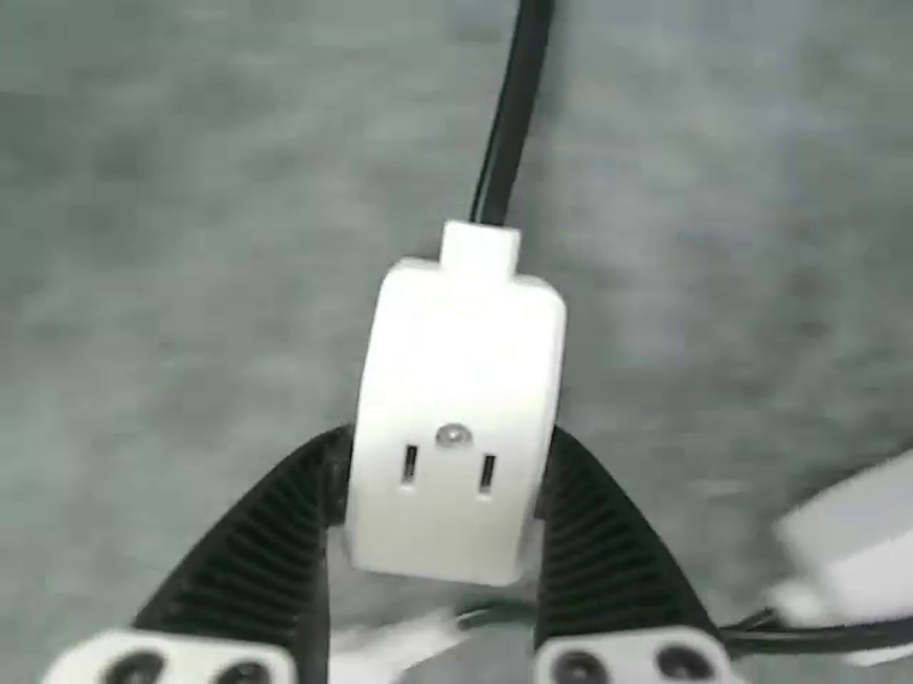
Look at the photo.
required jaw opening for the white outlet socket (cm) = 3
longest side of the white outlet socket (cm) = 6
